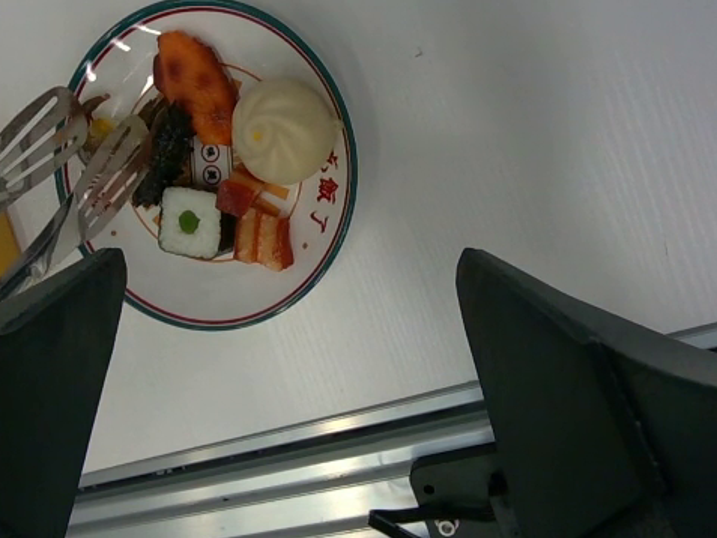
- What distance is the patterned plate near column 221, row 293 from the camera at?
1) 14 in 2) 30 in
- 1
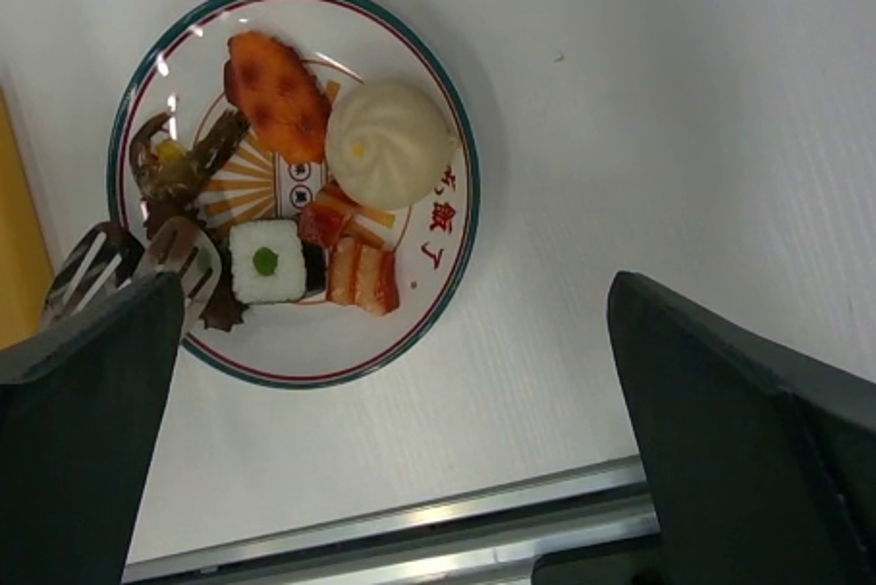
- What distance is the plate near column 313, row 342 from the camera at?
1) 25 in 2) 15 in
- 2
